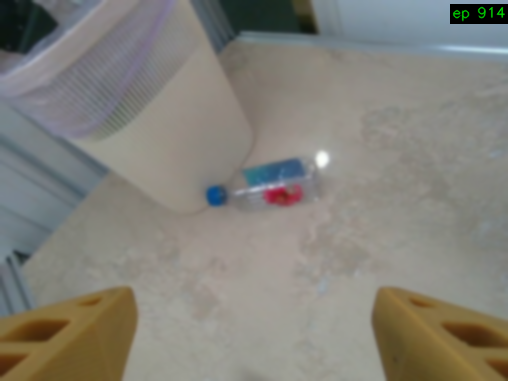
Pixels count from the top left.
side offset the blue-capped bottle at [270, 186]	right: 0.8 in
